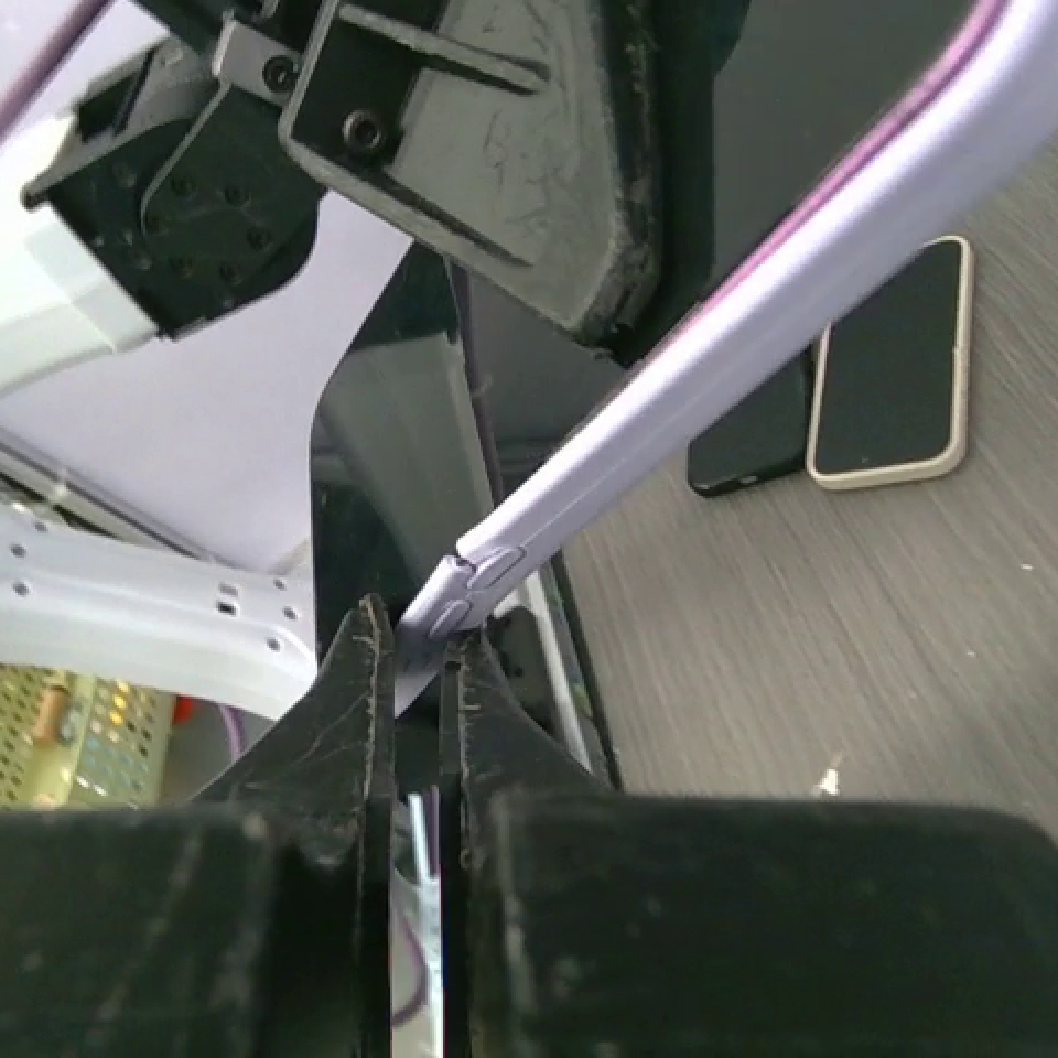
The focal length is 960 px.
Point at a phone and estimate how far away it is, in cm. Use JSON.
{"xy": [895, 347], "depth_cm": 50.4}
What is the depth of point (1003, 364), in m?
0.47
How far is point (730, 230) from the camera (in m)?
0.09
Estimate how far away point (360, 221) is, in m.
0.64
